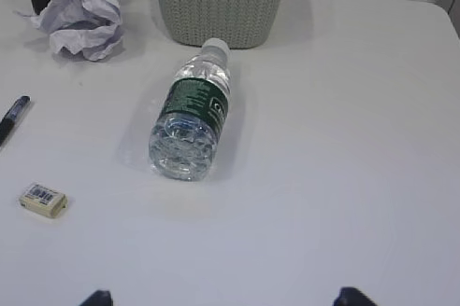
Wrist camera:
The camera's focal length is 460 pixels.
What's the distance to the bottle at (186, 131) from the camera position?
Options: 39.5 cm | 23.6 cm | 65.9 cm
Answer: 39.5 cm
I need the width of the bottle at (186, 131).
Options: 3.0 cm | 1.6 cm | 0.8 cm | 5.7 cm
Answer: 5.7 cm
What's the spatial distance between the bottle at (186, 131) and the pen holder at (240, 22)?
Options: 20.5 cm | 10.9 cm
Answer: 20.5 cm
